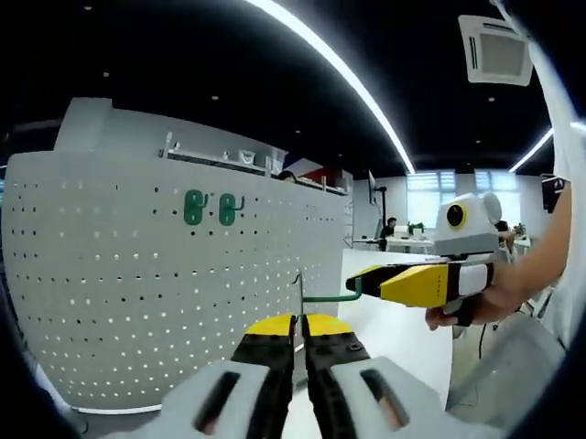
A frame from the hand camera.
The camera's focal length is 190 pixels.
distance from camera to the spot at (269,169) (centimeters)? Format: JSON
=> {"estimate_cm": 274.3}
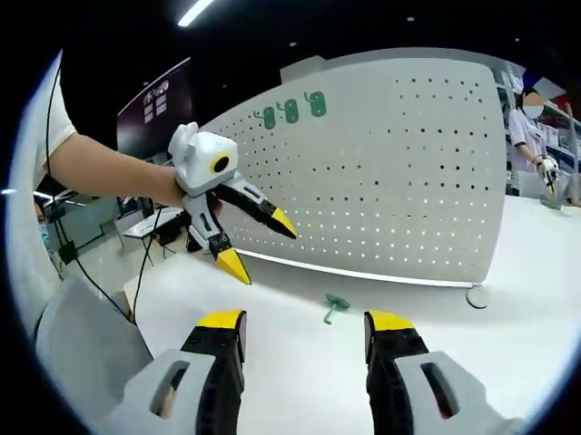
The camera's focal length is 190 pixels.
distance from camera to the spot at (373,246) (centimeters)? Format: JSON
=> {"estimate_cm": 31.4}
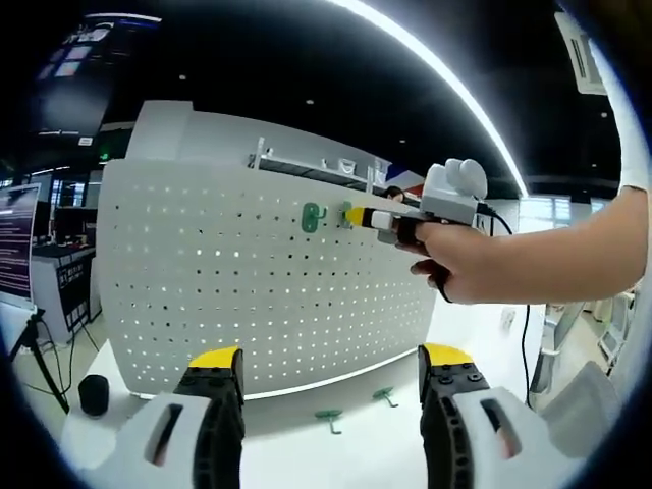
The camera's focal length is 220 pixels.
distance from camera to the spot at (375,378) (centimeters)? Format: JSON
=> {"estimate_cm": 39.7}
